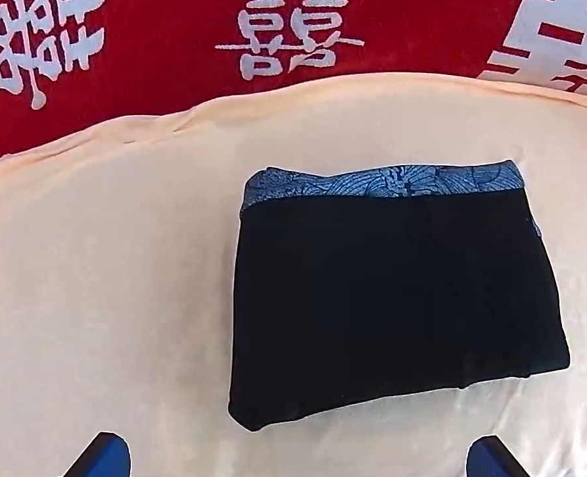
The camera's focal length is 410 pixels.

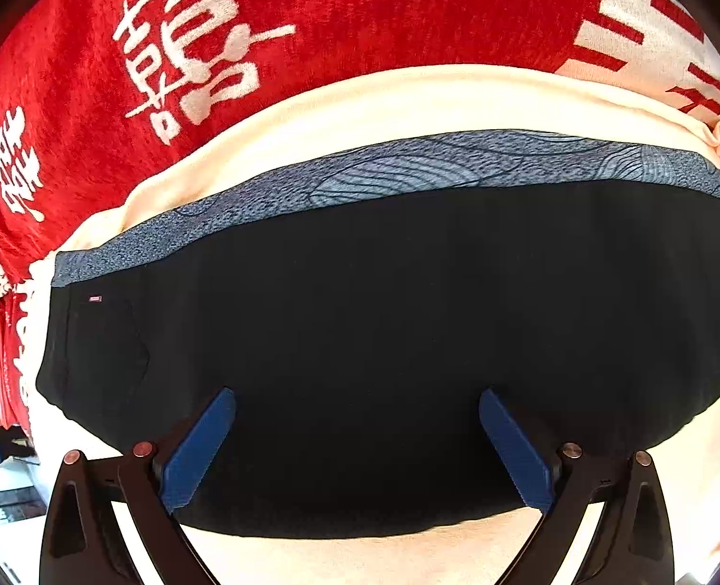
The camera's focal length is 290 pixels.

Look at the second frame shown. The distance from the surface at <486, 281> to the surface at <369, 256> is 0.059 meters.
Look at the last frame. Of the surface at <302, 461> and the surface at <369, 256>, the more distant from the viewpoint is the surface at <369, 256>.
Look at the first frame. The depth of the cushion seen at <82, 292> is 0.412 meters.
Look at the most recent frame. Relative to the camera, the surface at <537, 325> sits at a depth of 0.120 meters.
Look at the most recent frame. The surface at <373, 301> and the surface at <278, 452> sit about 0.088 meters from each other.
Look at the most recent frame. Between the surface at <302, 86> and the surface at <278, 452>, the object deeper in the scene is the surface at <302, 86>.
